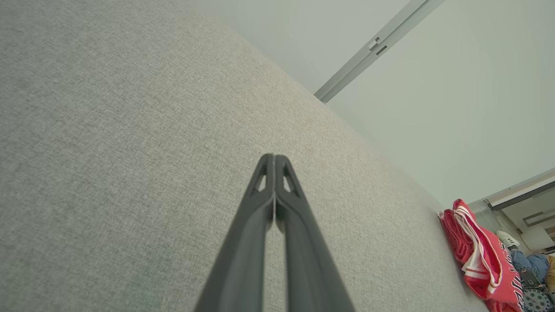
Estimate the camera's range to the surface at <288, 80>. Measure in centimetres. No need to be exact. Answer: 40 cm
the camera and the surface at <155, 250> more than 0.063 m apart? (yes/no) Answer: Yes
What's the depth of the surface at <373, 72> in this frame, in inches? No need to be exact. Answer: 29 in
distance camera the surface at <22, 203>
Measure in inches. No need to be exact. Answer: 4 in
